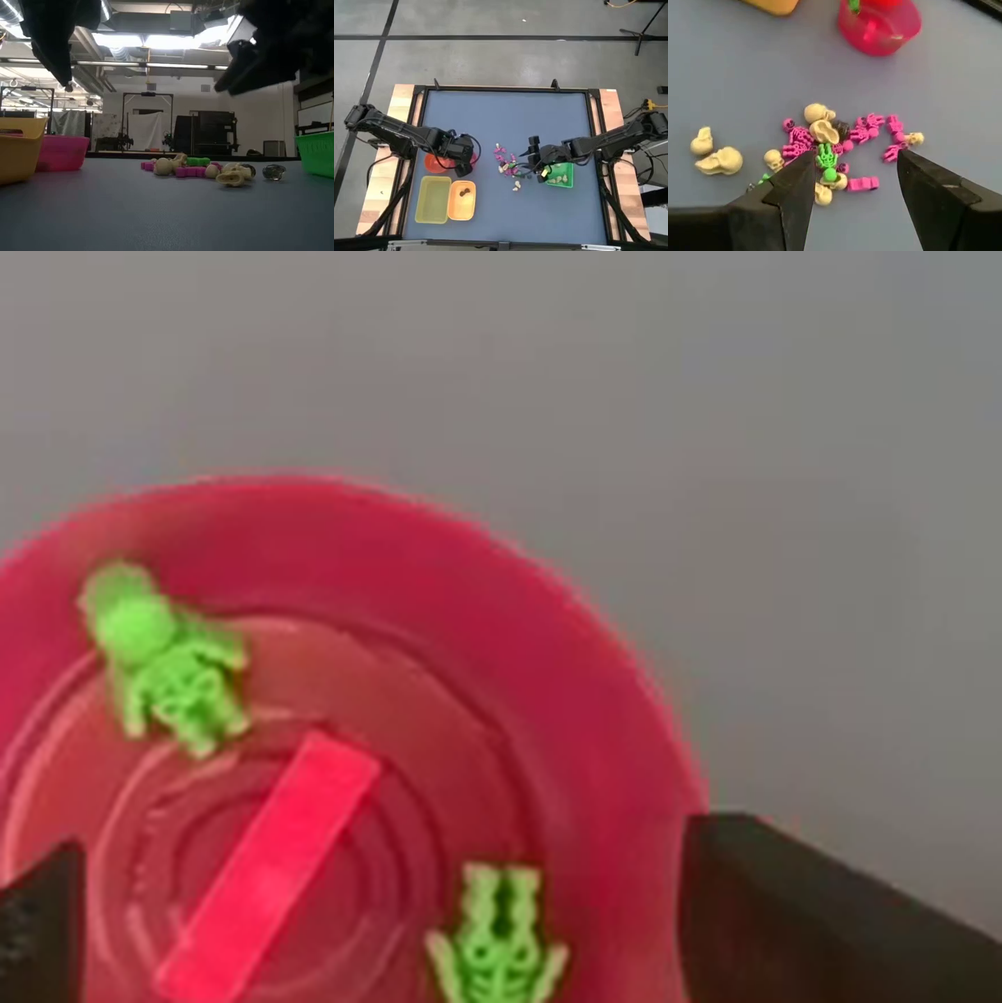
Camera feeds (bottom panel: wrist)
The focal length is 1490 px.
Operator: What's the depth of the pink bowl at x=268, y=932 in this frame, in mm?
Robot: 227 millimeters
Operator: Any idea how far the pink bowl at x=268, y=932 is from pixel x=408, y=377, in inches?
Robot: 3.5 inches
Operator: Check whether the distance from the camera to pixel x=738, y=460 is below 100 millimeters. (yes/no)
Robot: no
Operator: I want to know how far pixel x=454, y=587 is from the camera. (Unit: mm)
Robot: 206 millimeters
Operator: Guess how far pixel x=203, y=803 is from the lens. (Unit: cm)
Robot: 22.5 centimeters
